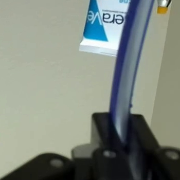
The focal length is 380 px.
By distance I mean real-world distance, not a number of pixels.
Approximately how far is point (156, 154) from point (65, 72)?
151.1 centimetres

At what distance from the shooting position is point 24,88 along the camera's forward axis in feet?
5.397

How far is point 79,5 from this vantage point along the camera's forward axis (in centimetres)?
159.3

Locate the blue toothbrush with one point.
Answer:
(138,11)

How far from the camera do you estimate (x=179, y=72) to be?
140.8cm

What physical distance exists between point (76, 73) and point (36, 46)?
21.1 cm

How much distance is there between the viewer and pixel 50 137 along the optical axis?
168.2cm

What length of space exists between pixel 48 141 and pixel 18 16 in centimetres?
56.6

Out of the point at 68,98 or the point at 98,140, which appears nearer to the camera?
the point at 98,140

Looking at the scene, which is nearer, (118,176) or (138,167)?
(118,176)

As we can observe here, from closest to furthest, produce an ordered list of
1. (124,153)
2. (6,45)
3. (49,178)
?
(49,178) < (124,153) < (6,45)

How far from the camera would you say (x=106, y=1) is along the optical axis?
0.372 m

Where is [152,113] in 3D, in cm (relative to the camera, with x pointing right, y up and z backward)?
(26.4, -9.8, -164.6)

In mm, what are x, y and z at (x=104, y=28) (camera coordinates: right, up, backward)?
(13, 61, -380)

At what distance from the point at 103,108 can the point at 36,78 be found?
0.319 meters

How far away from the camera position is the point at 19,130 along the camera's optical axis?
5.495ft

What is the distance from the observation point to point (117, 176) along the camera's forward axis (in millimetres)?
112

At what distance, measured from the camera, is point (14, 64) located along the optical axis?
1.627 metres
